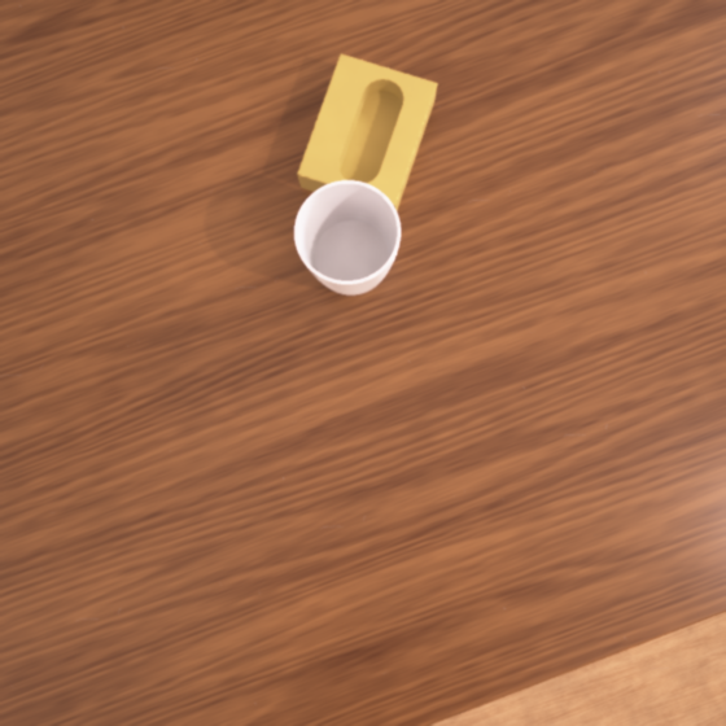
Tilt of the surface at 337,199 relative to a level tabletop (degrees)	85 deg
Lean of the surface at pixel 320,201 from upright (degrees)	4 deg
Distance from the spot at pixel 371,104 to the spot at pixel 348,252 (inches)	4 inches
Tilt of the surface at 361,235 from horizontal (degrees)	0 deg
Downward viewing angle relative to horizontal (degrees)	84 deg
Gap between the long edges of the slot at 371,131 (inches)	1 inch
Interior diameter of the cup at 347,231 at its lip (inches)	2 inches
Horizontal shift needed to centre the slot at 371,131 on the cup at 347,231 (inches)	3 inches
